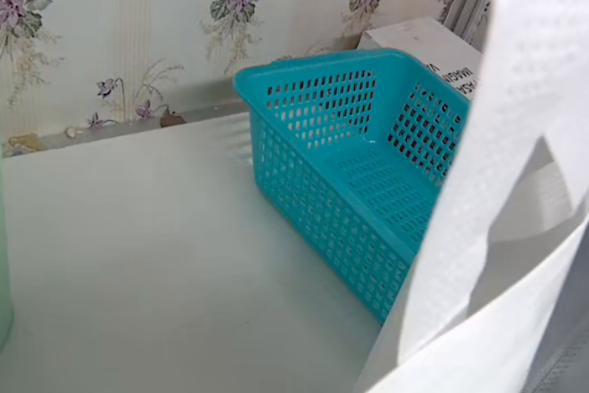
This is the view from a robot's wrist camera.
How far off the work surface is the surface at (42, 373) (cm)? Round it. Its height is 0 centimeters.
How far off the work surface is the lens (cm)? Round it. The camera is at 37 centimeters.
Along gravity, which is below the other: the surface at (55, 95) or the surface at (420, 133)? The surface at (55, 95) is lower.
